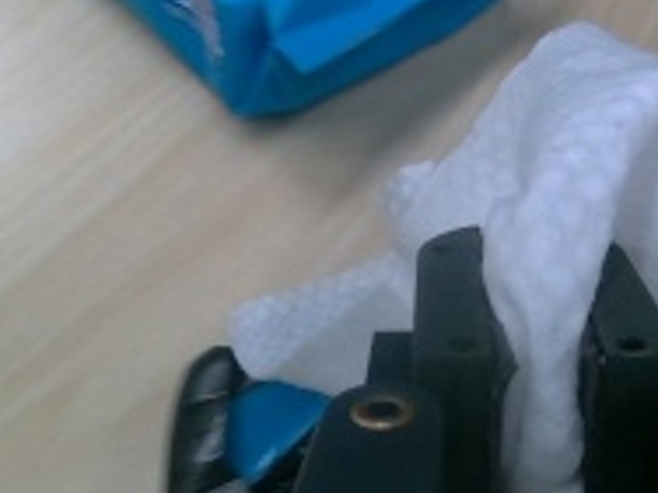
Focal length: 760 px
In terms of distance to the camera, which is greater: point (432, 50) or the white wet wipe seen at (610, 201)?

point (432, 50)

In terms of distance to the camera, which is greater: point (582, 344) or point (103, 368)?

point (103, 368)

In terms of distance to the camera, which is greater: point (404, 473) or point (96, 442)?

point (96, 442)

